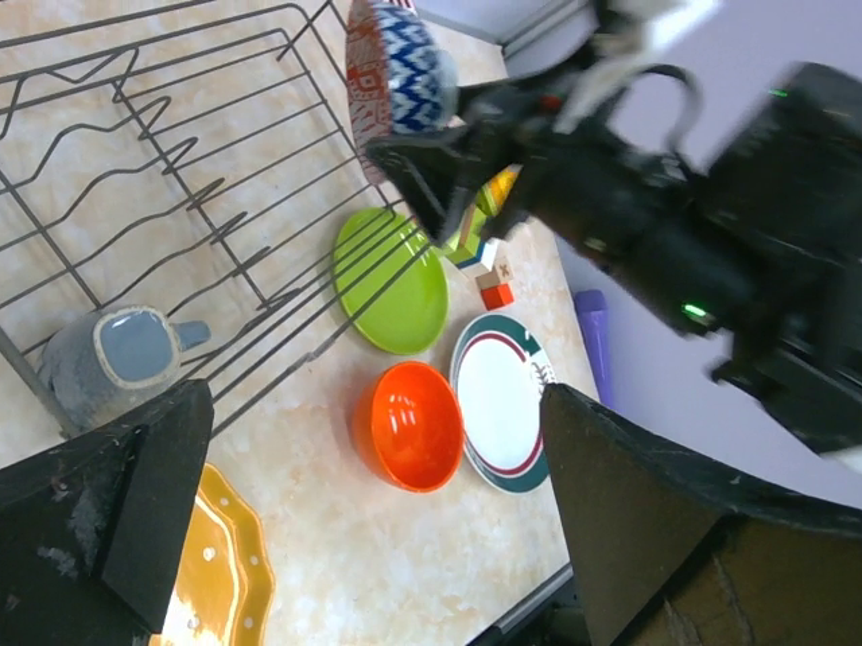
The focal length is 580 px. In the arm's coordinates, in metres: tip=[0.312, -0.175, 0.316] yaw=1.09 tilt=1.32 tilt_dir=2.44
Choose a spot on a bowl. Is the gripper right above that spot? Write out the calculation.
Bowl: pixel (393, 67)
Where the gripper would land: (67, 485)
Gap right in the image ≈ 0.075 m
Gap up in the image ≈ 0.213 m
Image right, in the arm's axes = (cos(yaw), sin(yaw)) = (cos(1.09), sin(1.09)) = (0.462, 0.887)
Image up, in the arm's axes = (-sin(yaw), cos(yaw)) = (-0.887, 0.462)
Move = gap right * image right + gap up * image up = 0.075 * (0.462, 0.887) + 0.213 * (-0.887, 0.462) = (-0.154, 0.165) m
Goal = tip + move = (0.312, -0.175) + (-0.154, 0.165) = (0.158, -0.010) m
Distance to move = sqrt((-0.154)^2 + 0.165^2) = 0.226 m
Lined up (within 0.02 m)? 0.226 >= 0.02, so no
